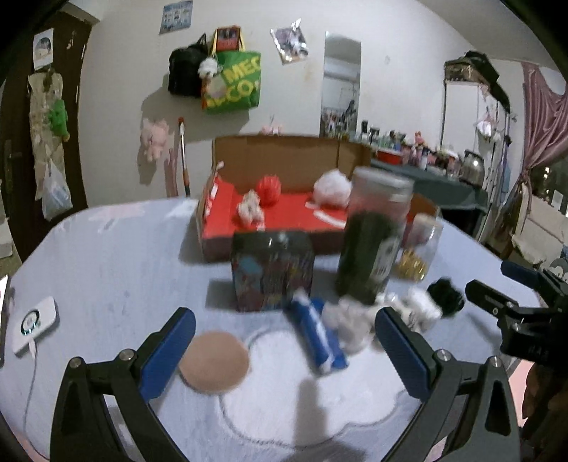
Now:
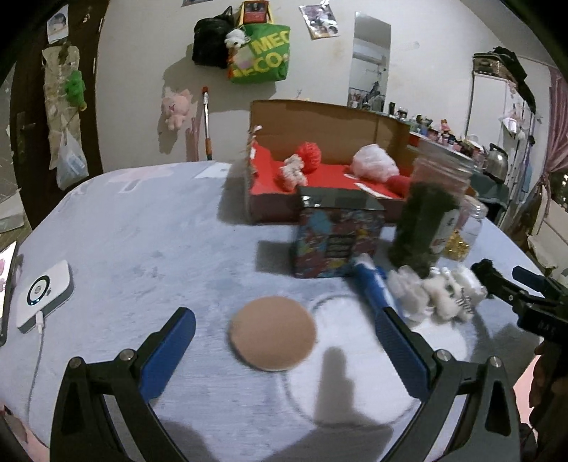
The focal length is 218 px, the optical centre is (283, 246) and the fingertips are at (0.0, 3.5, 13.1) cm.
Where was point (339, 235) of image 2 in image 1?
[270, 275]
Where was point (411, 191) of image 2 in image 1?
[348, 223]
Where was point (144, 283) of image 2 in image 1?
[115, 318]
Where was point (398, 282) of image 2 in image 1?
[331, 315]
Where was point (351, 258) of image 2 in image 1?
[288, 293]
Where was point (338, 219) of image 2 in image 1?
[266, 261]
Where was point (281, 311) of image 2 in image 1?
[220, 344]
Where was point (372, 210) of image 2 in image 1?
[299, 249]
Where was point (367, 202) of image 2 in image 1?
[296, 242]
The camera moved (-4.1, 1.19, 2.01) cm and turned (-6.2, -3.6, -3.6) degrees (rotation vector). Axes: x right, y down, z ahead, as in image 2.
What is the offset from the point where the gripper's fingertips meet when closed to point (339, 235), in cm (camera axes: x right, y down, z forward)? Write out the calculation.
Match in image 1: (270, 275)
Lens distortion: small
With the camera's turn undone = (270, 275) rotated by (6.2, 3.6, 3.6) degrees = (283, 251)
Disparity in x = 283 - 339 = -56 px
Pixels from centre = 283 - 283 = 0 px
Depth = (focal length × move right - pixels from centre × move ahead) / disparity = (218 × (-4.1) - 0 × 2.01) / (-56) = (-893.8 - 0) / (-56) = -893.8 / (-56) = 16.0 cm
Right of the camera = (x - centre x) × depth / focal length = (339 - 283) × 16.0 / 218 = 4.1 cm
Down from the camera = (y - centre y) × depth / focal length = (235 - 246) × 16.0 / 218 = -0.8 cm
From the fingertips = (right, down, depth) - fingertips = (4.1, -0.8, 16.0) - (0.0, 3.5, 13.1) = (4.1, -4.3, 2.9) cm
Between the fingers? no
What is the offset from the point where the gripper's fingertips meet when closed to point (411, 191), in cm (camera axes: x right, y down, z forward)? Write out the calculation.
Match in image 1: (348, 223)
Lens distortion: too large to triangulate
Depth by eye ≈ 16.8 cm
Right of the camera ≈ 11.5 cm
Down from the camera ≈ -5.0 cm
From the fingertips = (right, down, depth) - fingertips = (11.5, -5.0, 16.8) - (0.0, 3.5, 13.1) = (11.5, -8.5, 3.7) cm
Between the fingers? no
